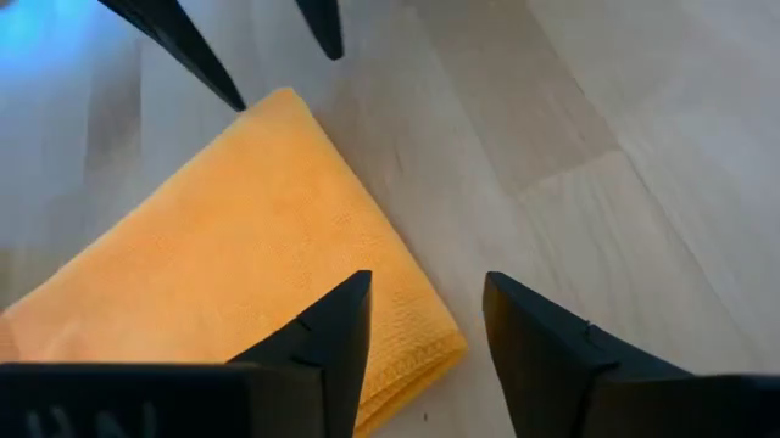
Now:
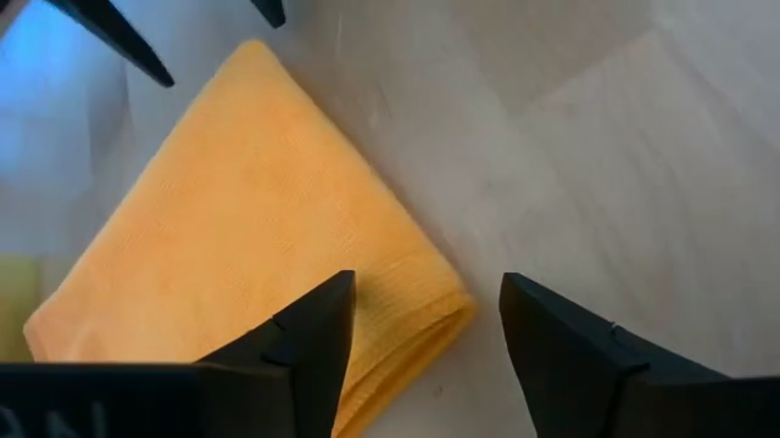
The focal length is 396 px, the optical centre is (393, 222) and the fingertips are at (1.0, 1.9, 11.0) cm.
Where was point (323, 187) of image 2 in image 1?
[341, 228]
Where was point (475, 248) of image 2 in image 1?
[468, 300]
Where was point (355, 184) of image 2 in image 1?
[370, 229]
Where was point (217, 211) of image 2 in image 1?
[234, 235]
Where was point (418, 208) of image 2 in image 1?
[421, 258]
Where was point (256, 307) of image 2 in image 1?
[262, 326]
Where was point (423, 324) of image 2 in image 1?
[427, 358]
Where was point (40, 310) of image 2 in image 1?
[20, 303]
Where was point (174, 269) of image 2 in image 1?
[183, 284]
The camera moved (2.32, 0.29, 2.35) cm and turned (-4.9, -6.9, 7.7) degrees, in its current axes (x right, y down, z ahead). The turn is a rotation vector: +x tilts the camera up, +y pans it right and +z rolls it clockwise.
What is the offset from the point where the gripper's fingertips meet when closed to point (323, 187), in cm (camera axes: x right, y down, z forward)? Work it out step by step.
Match in image 1: (341, 228)
Lens distortion: small
Without the rotation = (341, 228) rotated by (4.9, 6.9, -7.7) degrees = (388, 198)
Parallax in x = 388 - 323 = 65 px
Pixels from centre = 388 - 393 = -5 px
Depth = (focal length * move right - pixels from centre * move ahead) / parallax = (396 * 2.32 - (-5) * 2.35) / 65 = (918.72 - (-11.75)) / 65 = 930.47 / 65 = 14.3 cm
Right of the camera = (x - centre x) * depth / focal length = (323 - 393) * 14.3 / 396 = -2.5 cm
Down from the camera = (y - centre y) * depth / focal length = (187 - 222) * 14.3 / 396 = -1.3 cm
Offset = (right, down, depth) - fingertips = (-2.5, -1.3, 14.3) - (1.0, 1.9, 11.0) = (-3.5, -3.2, 3.3) cm
Is that point where the fingertips would close? no
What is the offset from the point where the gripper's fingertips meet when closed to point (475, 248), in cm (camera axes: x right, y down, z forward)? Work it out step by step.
Match in image 1: (468, 300)
Lens distortion: small
Without the rotation = (468, 300) rotated by (4.9, 6.9, -7.7) degrees = (525, 253)
Parallax in x = 525 - 475 = 50 px
Pixels from centre = 525 - 393 = 132 px
Depth = (focal length * move right - pixels from centre * move ahead) / parallax = (396 * 2.32 - 132 * 2.35) / 50 = (918.72 - 310.2) / 50 = 608.52 / 50 = 12.2 cm
Right of the camera = (x - centre x) * depth / focal length = (475 - 393) * 12.2 / 396 = 2.5 cm
Down from the camera = (y - centre y) * depth / focal length = (248 - 222) * 12.2 / 396 = 0.8 cm
Offset = (right, down, depth) - fingertips = (2.5, 0.8, 12.2) - (1.0, 1.9, 11.0) = (1.5, -1.1, 1.2) cm
Is that point where the fingertips would close? no
